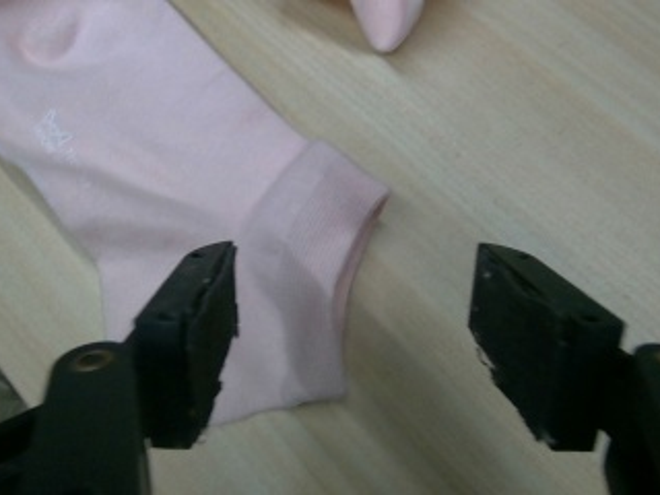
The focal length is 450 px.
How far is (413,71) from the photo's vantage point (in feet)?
0.48

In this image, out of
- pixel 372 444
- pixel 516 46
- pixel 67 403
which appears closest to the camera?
pixel 67 403

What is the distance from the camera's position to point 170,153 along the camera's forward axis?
0.14 metres

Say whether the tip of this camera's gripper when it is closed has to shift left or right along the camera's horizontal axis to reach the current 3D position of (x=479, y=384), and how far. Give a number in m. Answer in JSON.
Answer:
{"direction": "right", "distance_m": 0.037}

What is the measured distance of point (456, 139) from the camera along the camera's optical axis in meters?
0.14

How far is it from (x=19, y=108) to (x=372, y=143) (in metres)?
0.13

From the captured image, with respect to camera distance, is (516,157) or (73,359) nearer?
(73,359)

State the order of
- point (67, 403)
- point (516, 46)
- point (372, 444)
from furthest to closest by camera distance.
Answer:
point (516, 46)
point (372, 444)
point (67, 403)

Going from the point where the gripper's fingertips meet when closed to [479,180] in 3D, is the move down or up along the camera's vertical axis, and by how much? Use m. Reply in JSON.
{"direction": "up", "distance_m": 0.027}

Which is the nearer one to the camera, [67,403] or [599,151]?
[67,403]

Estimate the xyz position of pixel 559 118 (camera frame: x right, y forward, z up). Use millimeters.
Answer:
(71, 141, 40)

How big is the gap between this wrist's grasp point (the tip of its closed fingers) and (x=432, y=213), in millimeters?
40

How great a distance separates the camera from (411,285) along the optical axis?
134mm

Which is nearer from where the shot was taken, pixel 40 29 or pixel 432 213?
pixel 432 213

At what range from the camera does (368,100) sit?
0.483ft

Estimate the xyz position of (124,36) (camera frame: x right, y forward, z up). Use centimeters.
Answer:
(-7.1, 15.2, 7.3)

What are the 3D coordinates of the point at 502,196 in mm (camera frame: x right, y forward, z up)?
(52, 138, 15)

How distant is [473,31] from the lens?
0.489ft

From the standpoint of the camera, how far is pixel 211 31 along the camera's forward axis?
15.7 cm

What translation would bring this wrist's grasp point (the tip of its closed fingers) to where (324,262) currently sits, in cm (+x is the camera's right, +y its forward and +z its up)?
(-0.7, 2.5, 0.2)

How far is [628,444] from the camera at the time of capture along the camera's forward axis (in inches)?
2.49

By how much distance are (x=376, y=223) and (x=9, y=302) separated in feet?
0.40

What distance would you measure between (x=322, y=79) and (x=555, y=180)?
0.08 m

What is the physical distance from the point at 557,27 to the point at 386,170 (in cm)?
7.4

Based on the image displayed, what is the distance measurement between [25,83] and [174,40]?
5.8 centimetres

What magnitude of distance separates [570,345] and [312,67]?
0.12 metres

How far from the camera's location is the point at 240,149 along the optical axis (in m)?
0.14
